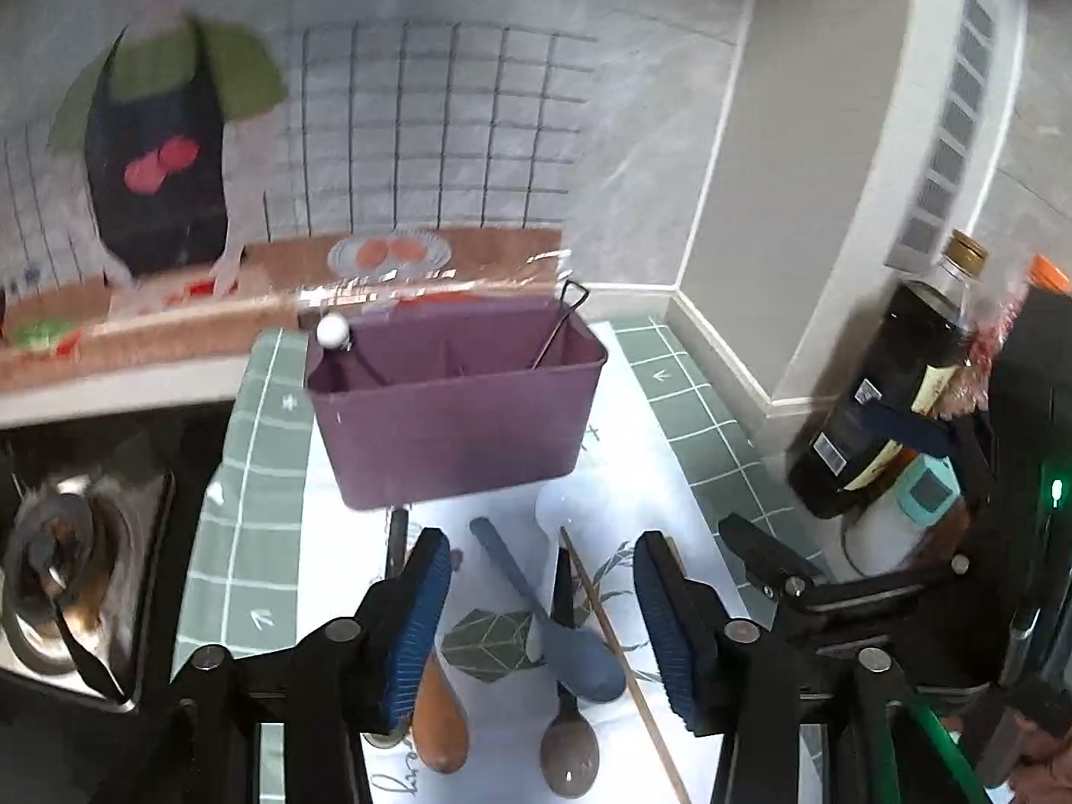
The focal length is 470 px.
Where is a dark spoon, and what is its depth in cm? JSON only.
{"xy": [570, 748], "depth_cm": 21.5}
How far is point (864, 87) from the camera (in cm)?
21.2
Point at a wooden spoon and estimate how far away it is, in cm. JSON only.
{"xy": [442, 718], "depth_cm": 21.5}
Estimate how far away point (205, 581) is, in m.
0.237
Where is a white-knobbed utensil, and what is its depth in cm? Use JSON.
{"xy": [333, 332], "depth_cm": 27.9}
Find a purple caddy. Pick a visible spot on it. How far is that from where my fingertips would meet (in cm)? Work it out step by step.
Where the fingertips would meet: at (538, 538), depth ≈ 13.1 cm
Purple caddy: at (454, 412), depth ≈ 28.2 cm
Ahead = object depth − fingertip depth = 28.2 − 13.1 = 15.1 cm
Right of the fingertips ≈ -5.1 cm
Down from the fingertips ≈ -3.7 cm
Distance = √(ahead² + right² + down²) = √(15.1² + (-5.1)² + (-3.7)²) = 16.4 cm
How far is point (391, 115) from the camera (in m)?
0.319
